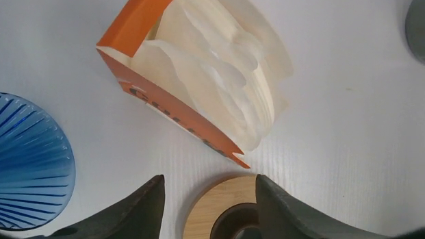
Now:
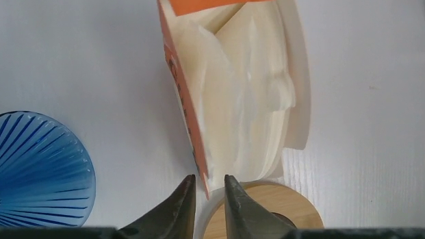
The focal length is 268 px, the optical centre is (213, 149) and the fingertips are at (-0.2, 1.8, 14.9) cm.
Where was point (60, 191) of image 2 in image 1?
[37, 178]
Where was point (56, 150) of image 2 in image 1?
[34, 135]
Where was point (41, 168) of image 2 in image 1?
[17, 154]
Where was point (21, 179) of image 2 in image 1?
out of view
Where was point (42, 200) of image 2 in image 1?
[17, 186]
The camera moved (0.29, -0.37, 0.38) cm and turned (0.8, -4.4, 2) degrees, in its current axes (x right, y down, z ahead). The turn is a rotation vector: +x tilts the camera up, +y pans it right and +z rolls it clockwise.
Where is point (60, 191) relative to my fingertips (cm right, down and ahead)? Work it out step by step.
Same point in image 1: (37, 178)
Lens distortion: small
With the camera's turn undone = (37, 178) rotated by (-0.8, 4.4, -2) degrees = (66, 186)
Parallax in x = 66 − 60 = 6 px, too small to triangulate
Depth ≈ 22.3 cm
Right of the camera = (x − centre x) × depth ÷ focal length = (60 − 213) × 22.3 ÷ 268 = -12.7 cm
Down from the camera = (y − centre y) × depth ÷ focal length = (191 − 149) × 22.3 ÷ 268 = 3.5 cm
From the fingertips = (right, down, depth) − fingertips = (-12.7, 3.5, 22.3) − (-0.2, 1.8, 14.9) = (-12.5, 1.7, 7.4) cm
Would the fingertips close on that exact spot? no
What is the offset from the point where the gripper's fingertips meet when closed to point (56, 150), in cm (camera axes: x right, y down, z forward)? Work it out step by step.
Same point in image 1: (34, 135)
Lens distortion: small
With the camera's turn undone = (34, 135) rotated by (-0.8, 4.4, -2) degrees = (62, 145)
Parallax in x = 62 − 56 = 6 px, too small to triangulate
Depth ≈ 21.9 cm
Right of the camera = (x − centre x) × depth ÷ focal length = (56 − 213) × 21.9 ÷ 268 = -12.8 cm
Down from the camera = (y − centre y) × depth ÷ focal length = (150 − 149) × 21.9 ÷ 268 = 0.1 cm
From the fingertips = (right, down, depth) − fingertips = (-12.8, 0.1, 21.9) − (-0.2, 1.8, 14.9) = (-12.6, -1.7, 7.0) cm
Would the fingertips close on that exact spot? no
